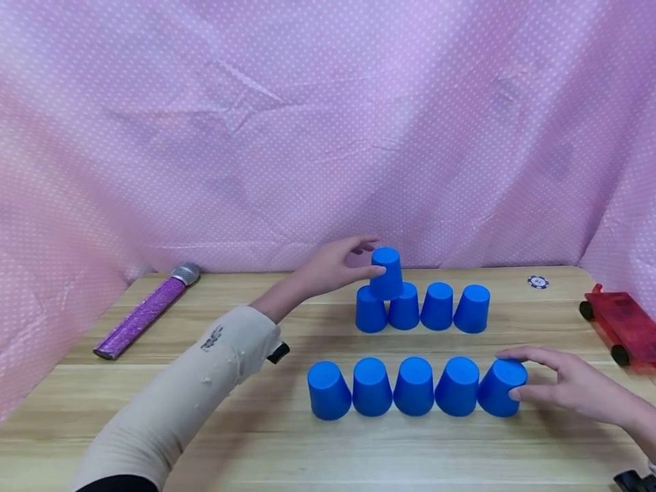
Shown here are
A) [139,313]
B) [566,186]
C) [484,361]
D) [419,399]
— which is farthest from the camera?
[139,313]

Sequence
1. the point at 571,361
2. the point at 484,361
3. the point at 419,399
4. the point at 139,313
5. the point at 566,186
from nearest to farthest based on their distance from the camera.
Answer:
the point at 571,361
the point at 419,399
the point at 484,361
the point at 566,186
the point at 139,313

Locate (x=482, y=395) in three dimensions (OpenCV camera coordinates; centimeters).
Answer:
(21.8, 23.6, 42.2)

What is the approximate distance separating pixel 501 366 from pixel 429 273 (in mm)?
306

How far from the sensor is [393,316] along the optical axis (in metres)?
0.564

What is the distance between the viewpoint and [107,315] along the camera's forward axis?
702 millimetres

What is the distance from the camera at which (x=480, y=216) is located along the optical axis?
0.574m

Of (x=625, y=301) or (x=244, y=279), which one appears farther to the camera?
(x=244, y=279)

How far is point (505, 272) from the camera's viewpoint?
64.1 cm

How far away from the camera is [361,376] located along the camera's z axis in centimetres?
41.4

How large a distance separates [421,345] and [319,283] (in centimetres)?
24.2

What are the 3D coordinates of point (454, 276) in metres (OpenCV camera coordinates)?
(0.272, 0.073, 0.652)

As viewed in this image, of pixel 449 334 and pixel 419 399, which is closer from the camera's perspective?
pixel 419 399

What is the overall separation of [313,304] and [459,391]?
1.116ft

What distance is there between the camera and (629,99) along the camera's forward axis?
44.2 cm

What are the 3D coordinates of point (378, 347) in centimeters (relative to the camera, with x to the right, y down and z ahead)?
(8.8, 19.5, 54.1)

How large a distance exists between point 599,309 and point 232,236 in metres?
0.713

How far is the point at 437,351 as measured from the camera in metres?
0.516

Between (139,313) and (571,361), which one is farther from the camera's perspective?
(139,313)

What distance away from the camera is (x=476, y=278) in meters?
0.633

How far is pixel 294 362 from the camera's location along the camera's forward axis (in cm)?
54.5

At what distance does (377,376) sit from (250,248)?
0.415 m

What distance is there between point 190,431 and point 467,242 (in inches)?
21.28
